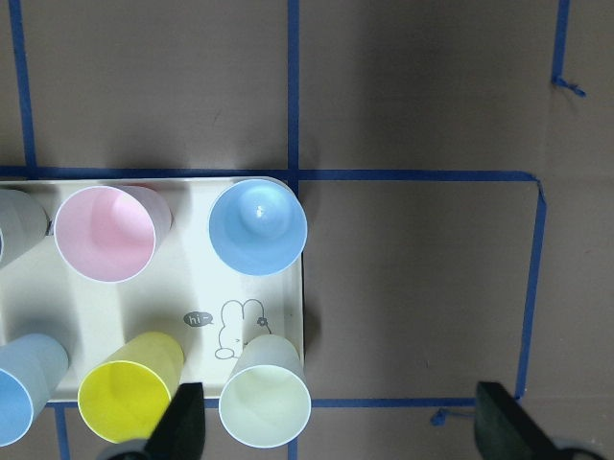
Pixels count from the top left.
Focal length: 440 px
> How much distance separates the camera from the tray located at (x=125, y=310) in centimeters? Answer in a sentence.
The tray located at (x=125, y=310) is at a depth of 44.0 centimeters.
> What distance separates the rabbit-like drawing located at (x=230, y=331) from the tray located at (x=125, y=310) in centimeters? Answer in a sentence.
From the rabbit-like drawing located at (x=230, y=331) to the tray located at (x=125, y=310) it is 10.5 centimeters.
> the depth at the spot at (x=209, y=192) in centimeters? Answer in a sentence.
The range from the camera to the spot at (x=209, y=192) is 41.9 centimeters.
> Tell me the distance from the viewpoint to the rabbit-like drawing located at (x=230, y=331). Answer in centimeters. Answer in a sentence.
The rabbit-like drawing located at (x=230, y=331) is at a depth of 44.9 centimeters.
> How far away from the viewer does the spot at (x=75, y=39) sit in centimeters? Answer in a sentence.
Seen from the camera, the spot at (x=75, y=39) lies at a depth of 38.8 centimeters.
> Depth of the spot at (x=472, y=350) from the viewer in centimeters? Answer in a sentence.
The spot at (x=472, y=350) appears at a camera distance of 46.1 centimeters.
> If I'm looking through this camera, how far away is the spot at (x=378, y=193) in centimeters? Answer in a sentence.
The spot at (x=378, y=193) is at a depth of 42.4 centimeters.
